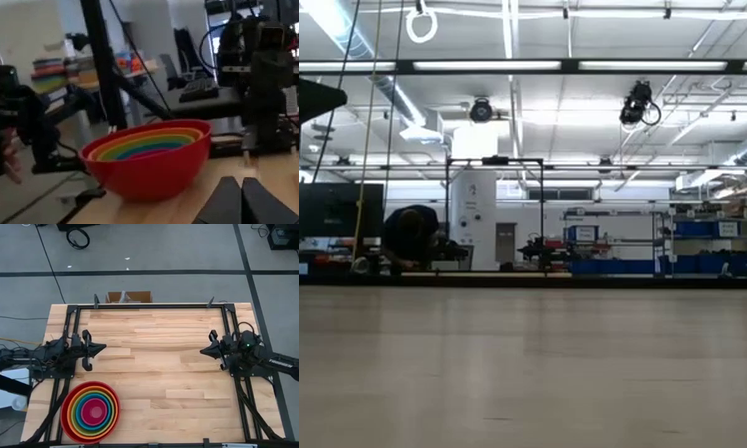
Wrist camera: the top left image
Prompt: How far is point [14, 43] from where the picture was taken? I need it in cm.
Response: Depth: 423.2 cm.

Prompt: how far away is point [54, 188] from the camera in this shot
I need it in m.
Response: The camera is 3.094 m from point [54, 188].

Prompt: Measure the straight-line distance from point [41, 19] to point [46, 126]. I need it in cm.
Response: Approximately 356.4 cm.

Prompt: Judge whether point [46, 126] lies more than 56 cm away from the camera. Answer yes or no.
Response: Yes

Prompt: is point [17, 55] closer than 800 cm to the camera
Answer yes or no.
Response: Yes

